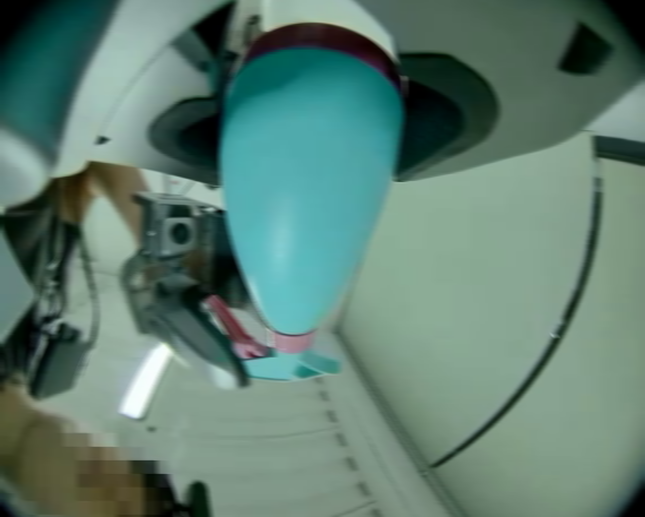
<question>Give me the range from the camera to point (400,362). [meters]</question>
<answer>Estimated at 1.17 m.</answer>
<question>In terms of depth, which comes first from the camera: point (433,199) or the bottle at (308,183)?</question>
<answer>That would be the bottle at (308,183).</answer>
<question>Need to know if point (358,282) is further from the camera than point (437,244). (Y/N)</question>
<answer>Y</answer>
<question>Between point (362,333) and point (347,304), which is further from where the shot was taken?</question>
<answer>Point (347,304) is deeper.</answer>
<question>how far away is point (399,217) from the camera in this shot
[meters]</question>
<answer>The depth is 1.53 m.</answer>
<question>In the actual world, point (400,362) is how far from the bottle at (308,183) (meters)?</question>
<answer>approx 1.54 m</answer>
